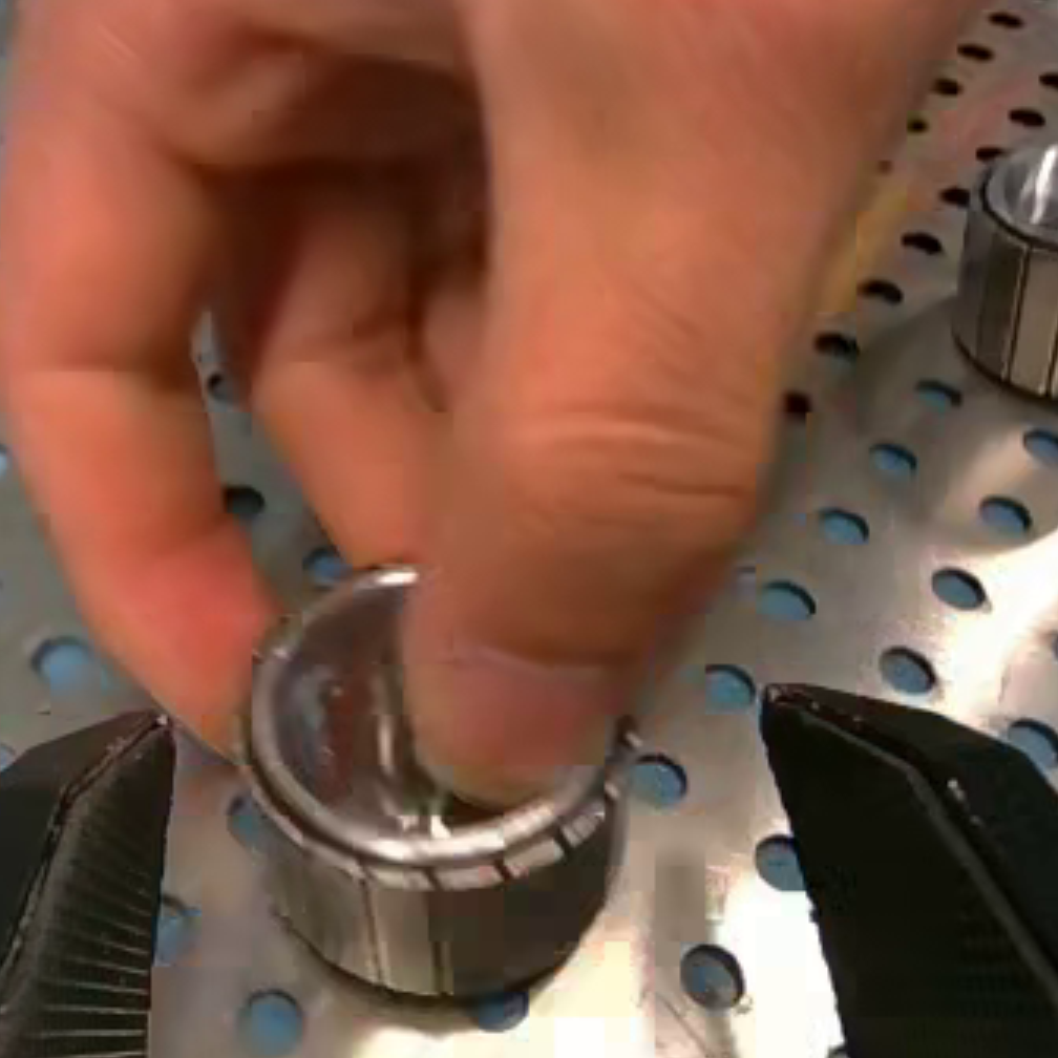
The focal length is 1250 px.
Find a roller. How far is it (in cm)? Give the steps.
Location: (432, 817)
Edge pixels: (253, 678), (581, 934)
Apparent size = √((581 − 253)² + (934 − 678)²) = 416 px
Physical size ≈ 4.1 cm
Depth = focal length × physical size / apparent size = 1250 × 4.1 / 416 = 12.3 cm
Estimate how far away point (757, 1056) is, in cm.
12.5
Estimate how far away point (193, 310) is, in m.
0.124
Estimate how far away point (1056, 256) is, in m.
0.171
